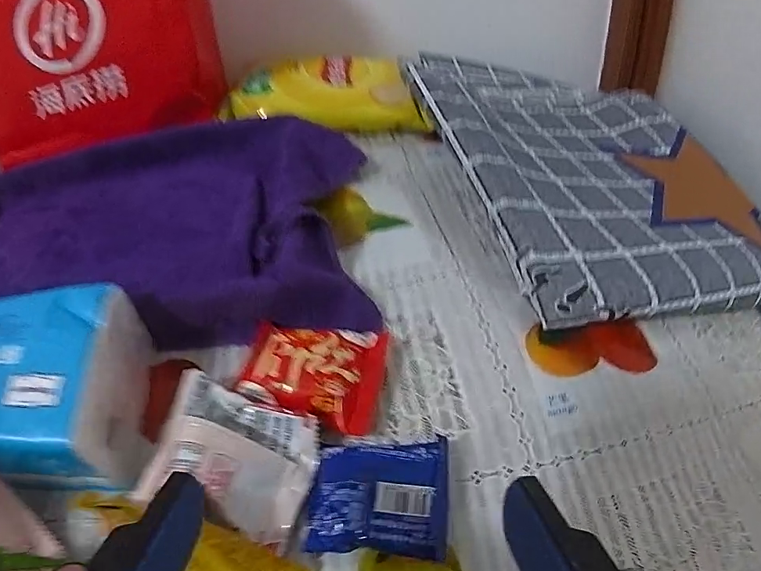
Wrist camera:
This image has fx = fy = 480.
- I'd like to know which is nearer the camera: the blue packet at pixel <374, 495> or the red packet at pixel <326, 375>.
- The blue packet
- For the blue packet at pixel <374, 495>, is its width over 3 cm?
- Yes
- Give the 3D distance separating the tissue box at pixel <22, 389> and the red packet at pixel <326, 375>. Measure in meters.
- 0.132 m
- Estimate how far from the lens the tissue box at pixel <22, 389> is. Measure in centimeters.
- 16.3 cm
